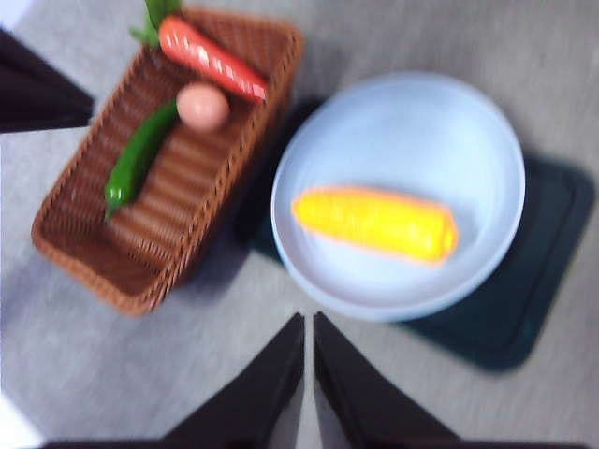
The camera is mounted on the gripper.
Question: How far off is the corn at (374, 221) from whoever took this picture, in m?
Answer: 0.313 m

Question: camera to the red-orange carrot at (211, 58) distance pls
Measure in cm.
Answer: 42.7 cm

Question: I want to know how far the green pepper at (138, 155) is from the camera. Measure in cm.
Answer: 44.1 cm

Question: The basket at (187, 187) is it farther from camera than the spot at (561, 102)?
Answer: yes

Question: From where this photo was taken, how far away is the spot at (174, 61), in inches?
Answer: 18.4 in

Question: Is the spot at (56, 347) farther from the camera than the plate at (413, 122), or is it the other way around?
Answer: the spot at (56, 347)

